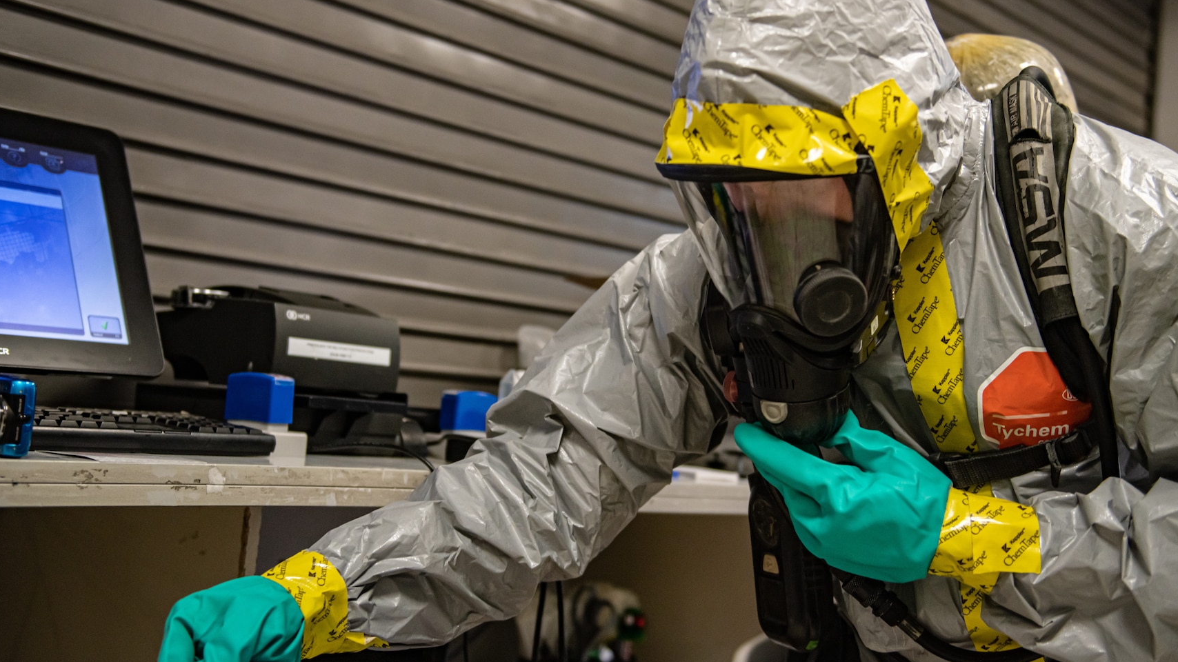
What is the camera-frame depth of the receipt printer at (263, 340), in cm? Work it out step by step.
Opposite edges: (159, 329), (400, 346)
Real size parallel to the image plane ≈ 37.6 cm
Size in the image = √((400 - 159)² + (346 - 329)²) = 242 px
Focal length ≈ 990 px
Depth = focal length × real size / size in the image = 990 × 37.6 / 242 = 153.8 cm
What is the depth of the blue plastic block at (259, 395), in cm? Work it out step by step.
Opposite edges: (225, 398), (293, 398)
Real size parallel to the image plane ≈ 9.4 cm
Size in the image = 293 - 225 = 68 px
Depth = focal length × real size / size in the image = 990 × 9.4 / 68 = 136.9 cm
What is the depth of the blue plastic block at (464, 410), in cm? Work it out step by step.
Opposite edges: (441, 401), (496, 401)
Real size parallel to the image plane ≈ 10.0 cm
Size in the image = 496 - 441 = 55 px
Depth = focal length × real size / size in the image = 990 × 10.0 / 55 = 180.0 cm
